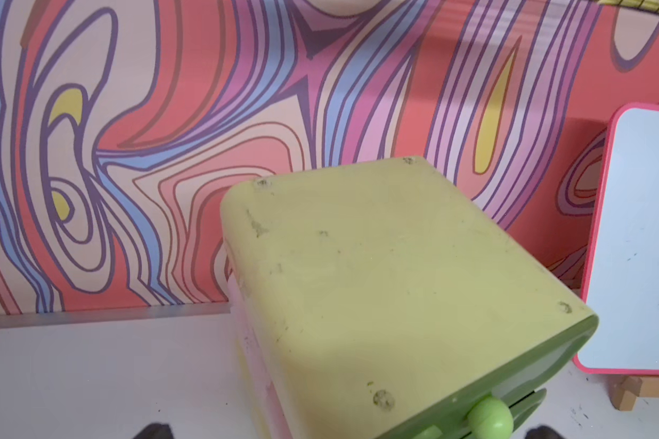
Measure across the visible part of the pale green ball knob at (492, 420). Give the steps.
Actual size ≈ 2.3 cm
Opposite edges: (476, 437), (507, 406)
Apparent size = sqrt((507 - 476)^2 + (437 - 406)^2) = 44 px
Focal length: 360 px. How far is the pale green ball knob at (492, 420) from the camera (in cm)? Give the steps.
Depth = focal length * actual size / apparent size = 360 * 2.3 / 44 = 18.8 cm
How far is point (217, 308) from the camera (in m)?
0.48
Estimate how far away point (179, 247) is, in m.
0.43
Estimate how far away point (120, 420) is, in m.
0.35
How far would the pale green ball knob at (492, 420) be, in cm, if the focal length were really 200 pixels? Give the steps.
Depth = focal length * actual size / apparent size = 200 * 2.3 / 44 = 10.5 cm
